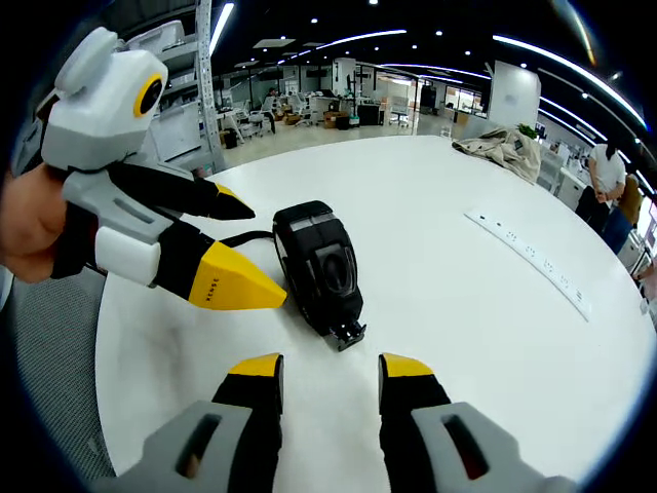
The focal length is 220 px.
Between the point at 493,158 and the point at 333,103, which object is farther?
the point at 333,103

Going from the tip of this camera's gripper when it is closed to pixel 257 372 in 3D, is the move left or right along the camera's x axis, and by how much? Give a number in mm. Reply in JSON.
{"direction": "left", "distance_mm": 38}

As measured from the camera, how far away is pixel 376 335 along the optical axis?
173 millimetres

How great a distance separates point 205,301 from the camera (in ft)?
0.281

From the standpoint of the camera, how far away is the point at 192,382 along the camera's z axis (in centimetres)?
13.3

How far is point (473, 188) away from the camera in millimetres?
397

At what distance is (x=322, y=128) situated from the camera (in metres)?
4.071

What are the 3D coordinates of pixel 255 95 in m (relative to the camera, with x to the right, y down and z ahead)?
(-2.006, -4.133, 4.263)

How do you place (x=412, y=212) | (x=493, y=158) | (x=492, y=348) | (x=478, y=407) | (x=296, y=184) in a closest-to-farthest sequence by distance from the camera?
(x=478, y=407) < (x=492, y=348) < (x=412, y=212) < (x=296, y=184) < (x=493, y=158)

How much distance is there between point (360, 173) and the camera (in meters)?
0.418

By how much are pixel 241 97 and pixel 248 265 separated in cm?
617.5

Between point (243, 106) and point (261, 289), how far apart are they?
19.322 feet

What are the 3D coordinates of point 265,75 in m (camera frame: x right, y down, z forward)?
(-1.753, -4.676, 4.047)

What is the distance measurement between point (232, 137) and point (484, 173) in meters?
4.118

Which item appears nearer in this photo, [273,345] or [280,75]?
[273,345]

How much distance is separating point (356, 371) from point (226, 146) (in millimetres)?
4352

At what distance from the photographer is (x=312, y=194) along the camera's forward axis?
0.350 m

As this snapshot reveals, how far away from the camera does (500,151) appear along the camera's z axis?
59.0cm

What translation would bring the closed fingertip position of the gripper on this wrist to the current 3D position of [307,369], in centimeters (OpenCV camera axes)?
(-2.3, 2.8, 2.6)

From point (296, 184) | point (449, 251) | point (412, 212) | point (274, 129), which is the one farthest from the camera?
point (274, 129)

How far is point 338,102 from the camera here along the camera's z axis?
4075 millimetres

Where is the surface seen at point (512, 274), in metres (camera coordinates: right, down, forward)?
(0.239, 0.027, 0.214)

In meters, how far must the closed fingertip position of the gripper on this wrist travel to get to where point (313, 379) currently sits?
0.043

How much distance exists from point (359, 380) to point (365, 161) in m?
0.455

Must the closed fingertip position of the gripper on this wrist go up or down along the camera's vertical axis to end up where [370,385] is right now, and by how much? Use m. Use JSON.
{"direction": "down", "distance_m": 0.037}

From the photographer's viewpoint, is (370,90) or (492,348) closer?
(492,348)

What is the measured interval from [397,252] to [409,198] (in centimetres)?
14.2
